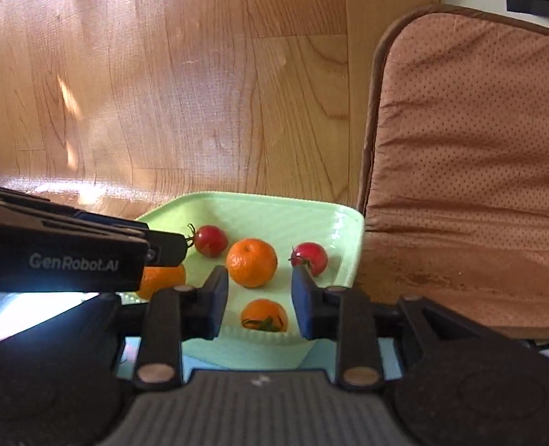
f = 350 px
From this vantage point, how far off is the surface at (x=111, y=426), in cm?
4.2 cm.
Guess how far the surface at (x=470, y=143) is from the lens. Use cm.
28.2 cm.
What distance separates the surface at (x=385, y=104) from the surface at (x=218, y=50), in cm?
17.0 cm.
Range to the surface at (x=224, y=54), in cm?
30.9 cm.
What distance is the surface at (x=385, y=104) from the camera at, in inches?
11.5 in.
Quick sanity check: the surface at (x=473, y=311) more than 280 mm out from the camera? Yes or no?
No.
